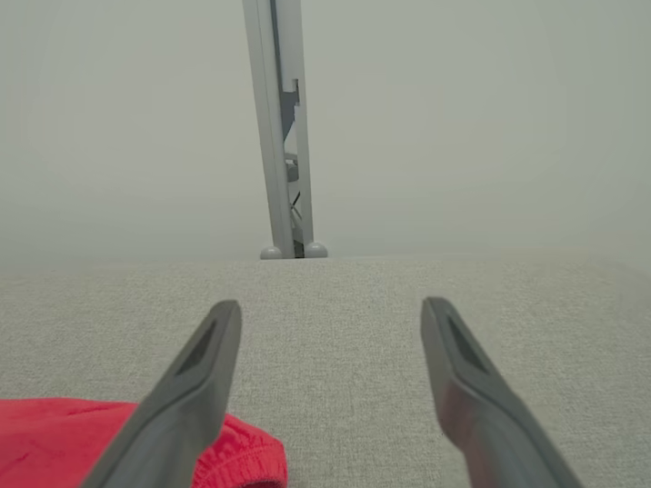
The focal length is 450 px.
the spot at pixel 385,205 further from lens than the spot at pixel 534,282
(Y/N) Y
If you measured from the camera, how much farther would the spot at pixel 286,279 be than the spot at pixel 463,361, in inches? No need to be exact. About 13 in
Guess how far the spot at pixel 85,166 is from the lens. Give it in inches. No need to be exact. About 28 in
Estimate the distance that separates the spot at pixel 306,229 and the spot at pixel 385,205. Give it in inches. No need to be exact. About 5 in
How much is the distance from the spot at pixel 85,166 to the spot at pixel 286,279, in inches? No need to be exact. About 18 in
